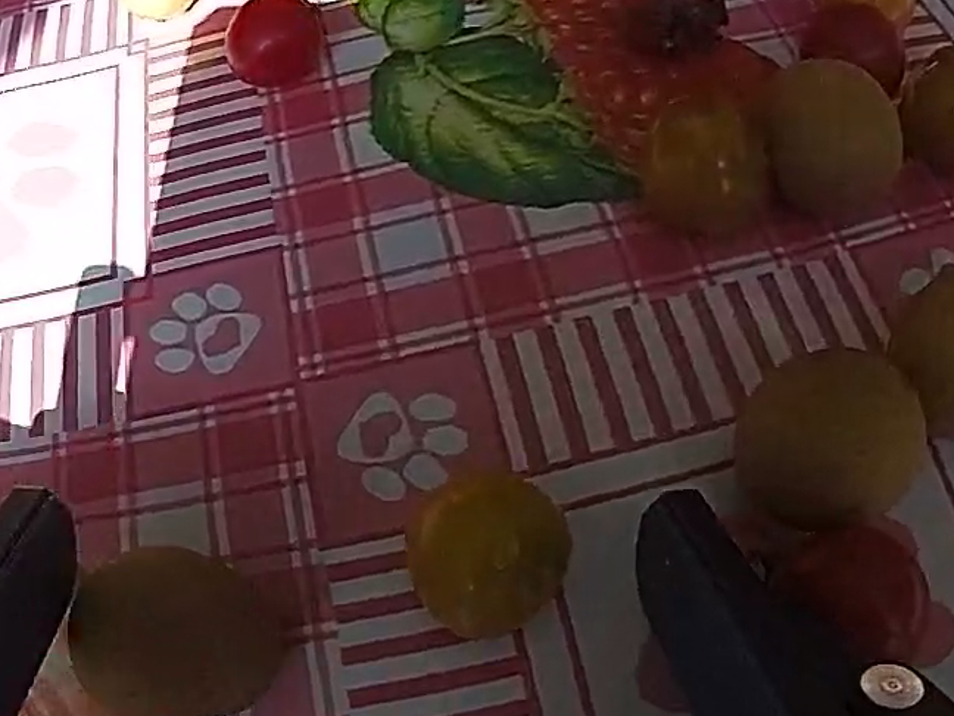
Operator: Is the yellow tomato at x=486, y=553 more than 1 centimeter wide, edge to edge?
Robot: Yep
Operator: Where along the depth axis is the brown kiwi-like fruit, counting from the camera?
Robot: Approx. 10.7 centimeters
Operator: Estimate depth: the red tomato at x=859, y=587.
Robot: Approx. 9.5 centimeters
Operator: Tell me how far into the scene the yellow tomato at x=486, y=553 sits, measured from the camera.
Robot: Approx. 10.9 centimeters
